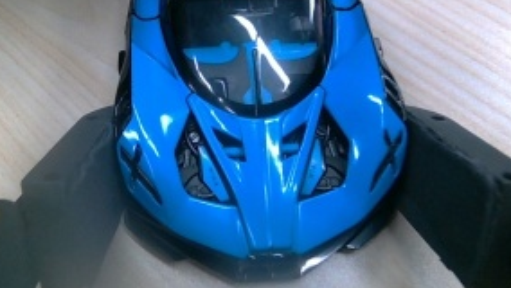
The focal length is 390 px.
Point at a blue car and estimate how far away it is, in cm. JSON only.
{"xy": [259, 108], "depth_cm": 7.9}
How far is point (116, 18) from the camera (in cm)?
13.6
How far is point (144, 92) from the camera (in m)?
0.08
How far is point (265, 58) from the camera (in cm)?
8.2
